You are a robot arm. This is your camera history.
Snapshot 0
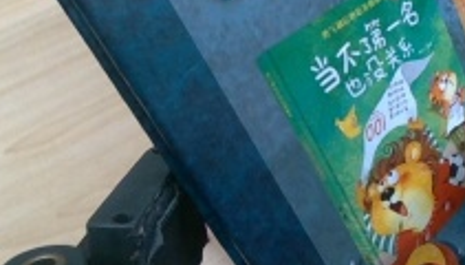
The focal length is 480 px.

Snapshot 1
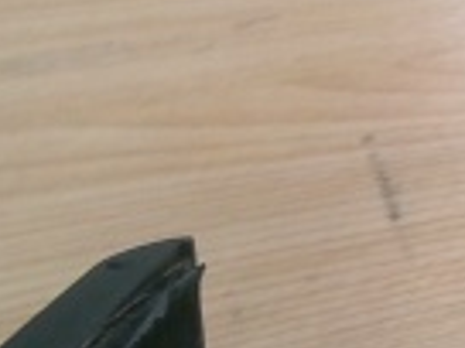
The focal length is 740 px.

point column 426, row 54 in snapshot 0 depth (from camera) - 8.8 cm.
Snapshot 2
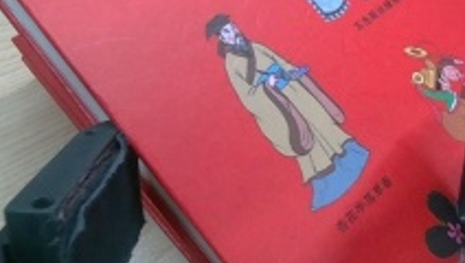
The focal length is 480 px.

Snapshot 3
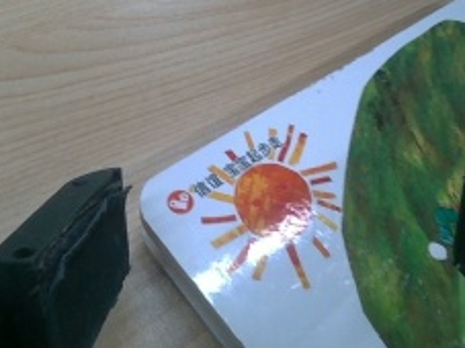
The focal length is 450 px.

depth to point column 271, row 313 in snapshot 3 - 11.1 cm.
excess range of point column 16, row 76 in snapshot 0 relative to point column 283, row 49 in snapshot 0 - 24.7 cm.
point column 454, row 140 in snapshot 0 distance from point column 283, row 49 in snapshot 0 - 4.1 cm.
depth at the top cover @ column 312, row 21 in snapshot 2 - 9.8 cm.
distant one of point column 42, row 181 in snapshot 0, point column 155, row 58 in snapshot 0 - Point column 42, row 181 in snapshot 0.
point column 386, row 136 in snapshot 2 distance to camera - 9.2 cm.
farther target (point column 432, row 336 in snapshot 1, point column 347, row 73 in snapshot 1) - Point column 347, row 73 in snapshot 1.
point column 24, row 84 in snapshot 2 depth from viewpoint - 18.7 cm.
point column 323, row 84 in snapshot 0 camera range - 8.1 cm.
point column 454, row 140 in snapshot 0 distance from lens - 9.1 cm.
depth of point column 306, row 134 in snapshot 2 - 8.9 cm.
